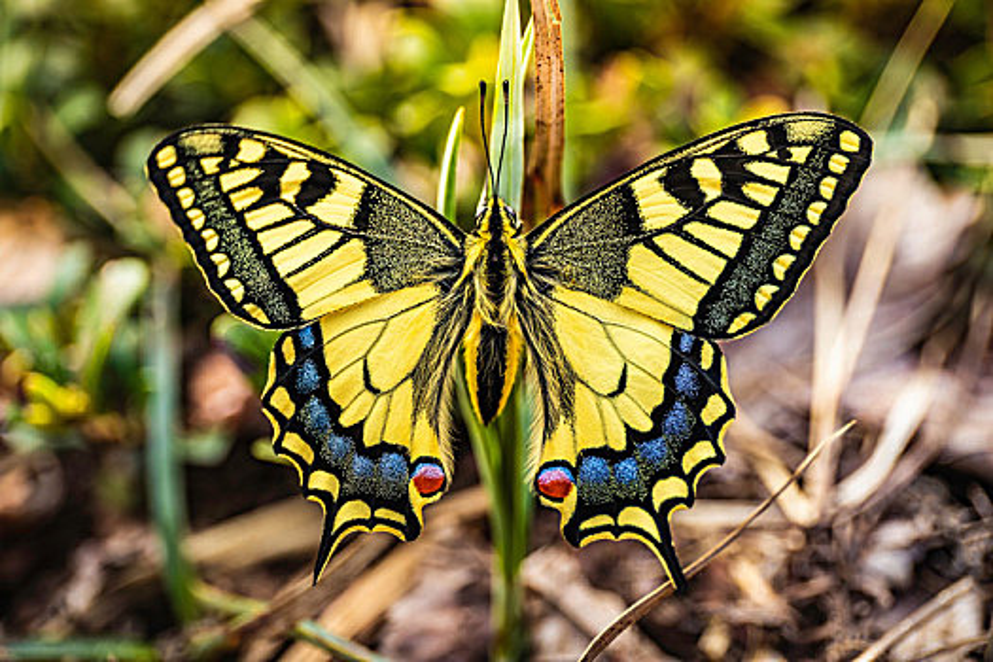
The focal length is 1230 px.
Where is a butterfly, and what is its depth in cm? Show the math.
Position in the image: (511, 311)
Edges: (239, 316), (795, 288)
Apparent size = √((795 - 239)² + (316 - 288)²) = 557 px
Real size ≈ 5.8 cm
Distance = focal length · real size / apparent size = 1230 · 5.8 / 557 = 12.8 cm
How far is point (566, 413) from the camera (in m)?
0.13
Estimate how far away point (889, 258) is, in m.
0.18
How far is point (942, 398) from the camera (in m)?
0.17
